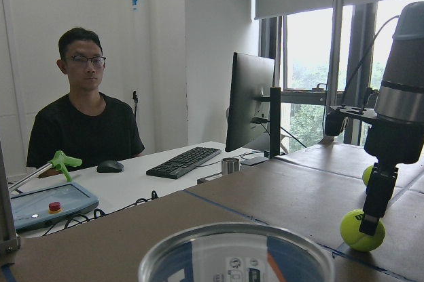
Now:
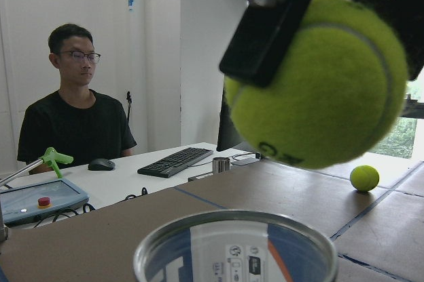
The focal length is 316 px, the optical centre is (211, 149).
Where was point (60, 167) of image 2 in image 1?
[69, 170]
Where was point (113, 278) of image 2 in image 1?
out of view
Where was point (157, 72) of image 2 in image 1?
[163, 71]
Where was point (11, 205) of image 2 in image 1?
[22, 210]
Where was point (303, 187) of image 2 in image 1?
[314, 187]
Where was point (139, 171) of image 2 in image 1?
[148, 173]
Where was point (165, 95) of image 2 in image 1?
[171, 94]
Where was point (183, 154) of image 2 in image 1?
[191, 154]
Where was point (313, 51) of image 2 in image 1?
moved
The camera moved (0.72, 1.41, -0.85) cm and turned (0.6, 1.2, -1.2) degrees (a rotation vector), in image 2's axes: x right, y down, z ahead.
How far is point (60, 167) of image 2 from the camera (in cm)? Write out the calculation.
Same point in image 1: (69, 170)
Lens distortion: small
Corrected for the turn = (69, 170) rotated by (-0.6, -1.2, 1.2) degrees = (60, 170)
Parallax in y = 170 - 167 = 3 px, too small to triangulate
Depth ≈ 127.6 cm
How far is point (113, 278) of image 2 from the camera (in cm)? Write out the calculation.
Same point in image 1: out of view, so can't triangulate
Depth ≈ 43.8 cm
